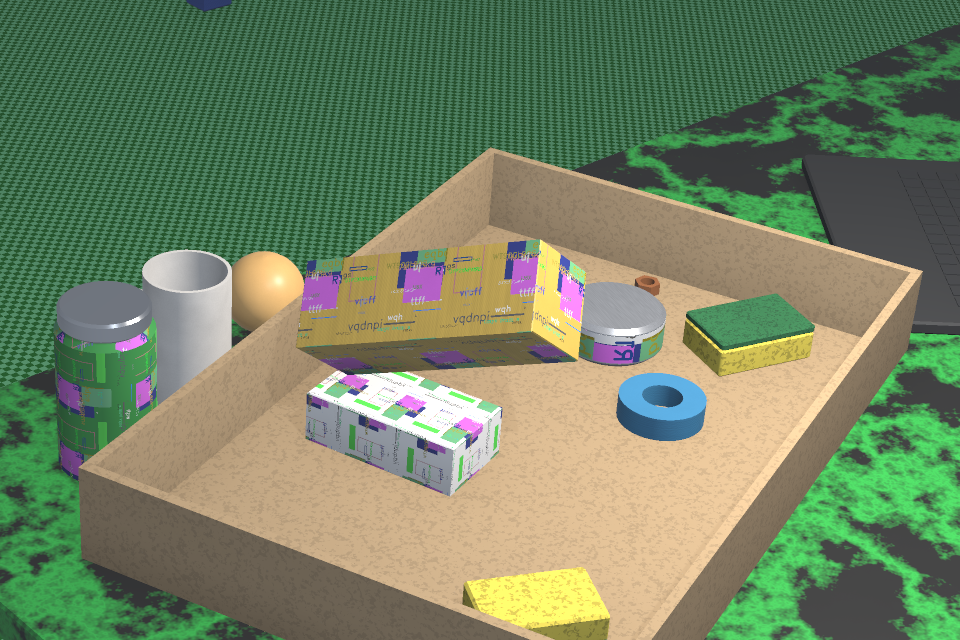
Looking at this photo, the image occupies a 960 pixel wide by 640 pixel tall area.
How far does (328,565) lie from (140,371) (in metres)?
0.233

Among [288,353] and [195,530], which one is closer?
[195,530]

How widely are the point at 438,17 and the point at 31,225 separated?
3.607ft

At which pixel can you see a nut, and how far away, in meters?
[648, 284], 1.805 meters

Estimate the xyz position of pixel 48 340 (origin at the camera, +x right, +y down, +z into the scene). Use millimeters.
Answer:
(-590, 28, 2861)

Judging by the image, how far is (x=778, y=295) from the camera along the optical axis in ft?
5.734

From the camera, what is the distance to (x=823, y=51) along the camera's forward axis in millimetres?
3942

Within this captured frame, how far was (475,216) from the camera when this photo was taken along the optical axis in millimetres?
1857

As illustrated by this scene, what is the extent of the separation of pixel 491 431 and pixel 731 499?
0.602 ft

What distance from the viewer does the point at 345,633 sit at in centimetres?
134.2

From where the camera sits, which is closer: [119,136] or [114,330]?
[114,330]

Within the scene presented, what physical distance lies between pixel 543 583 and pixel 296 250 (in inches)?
70.43

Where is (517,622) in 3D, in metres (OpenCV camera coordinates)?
(0.024, 0.196, 1.354)

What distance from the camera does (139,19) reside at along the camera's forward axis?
3.854 meters

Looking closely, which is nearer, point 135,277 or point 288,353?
point 288,353

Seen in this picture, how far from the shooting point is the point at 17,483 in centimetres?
150.2

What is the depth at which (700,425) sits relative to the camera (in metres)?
1.614

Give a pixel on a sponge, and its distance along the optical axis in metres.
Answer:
[748, 334], 1.688 metres

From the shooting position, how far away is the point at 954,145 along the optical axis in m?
2.113
